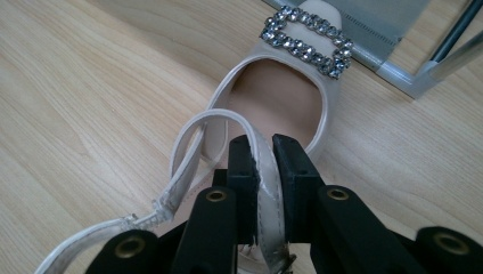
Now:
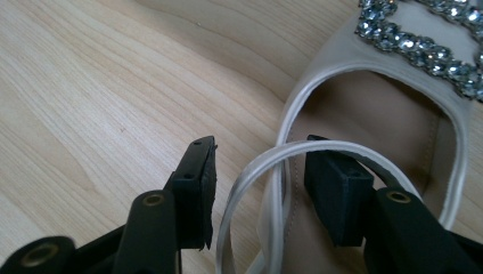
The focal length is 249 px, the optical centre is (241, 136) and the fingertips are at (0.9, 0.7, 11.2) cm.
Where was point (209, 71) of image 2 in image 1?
[178, 70]
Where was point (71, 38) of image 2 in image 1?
[80, 47]
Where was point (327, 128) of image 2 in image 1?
[251, 101]
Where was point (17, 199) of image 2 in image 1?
[25, 162]
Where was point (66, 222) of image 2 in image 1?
[63, 180]
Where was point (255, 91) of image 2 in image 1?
[211, 84]
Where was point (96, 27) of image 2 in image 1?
[99, 41]
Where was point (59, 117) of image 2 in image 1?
[66, 102]
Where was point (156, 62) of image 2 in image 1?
[141, 64]
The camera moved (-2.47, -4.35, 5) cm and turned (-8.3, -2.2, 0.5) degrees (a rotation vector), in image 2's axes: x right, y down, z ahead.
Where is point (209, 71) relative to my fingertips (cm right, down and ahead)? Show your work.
Match in image 1: (178, 70)
Lens distortion: small
With the camera's turn undone = (178, 70) rotated by (8.3, 2.2, -0.5) degrees = (184, 31)
Shift in y = 31 − 71 = -40 px
Pixels from centre = 31 − 136 = -105 px
Depth = (focal length × move down − pixels from centre × move ahead) ÷ shift = (249 × (-4.35) − (-105) × 5) ÷ (-40) = (-1083.15 − (-525)) ÷ (-40) = -558.15 ÷ (-40) = 14.0 cm
Right of the camera = (x − centre x) × depth ÷ focal length = (209 − 241) × 14.0 ÷ 249 = -1.8 cm
Down from the camera = (y − centre y) × depth ÷ focal length = (71 − 136) × 14.0 ÷ 249 = -3.7 cm
Offset = (right, down, depth) − fingertips = (-1.8, -3.7, 14.0) − (0.9, 0.7, 11.2) = (-2.7, -4.4, 2.8) cm
Would closing now pinch that exact spot? no
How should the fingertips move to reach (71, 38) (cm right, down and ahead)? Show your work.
Match in image 1: (80, 47)
Lens distortion: small
With the camera's turn undone = (80, 47) rotated by (8.3, 2.2, -0.5) degrees = (83, 8)
Shift in y = 8 − 38 = -30 px
Pixels from centre = 8 − 136 = -128 px
Depth = (focal length × move down − pixels from centre × move ahead) ÷ shift = (249 × (-4.35) − (-128) × 5) ÷ (-30) = (-1083.15 − (-640)) ÷ (-30) = -443.15 ÷ (-30) = 14.8 cm
Right of the camera ≈ -10.3 cm
Down from the camera ≈ -5.9 cm
Offset = (right, down, depth) − fingertips = (-10.3, -5.9, 14.8) − (0.9, 0.7, 11.2) = (-11.2, -6.6, 3.6) cm
Would closing now pinch that exact spot? no
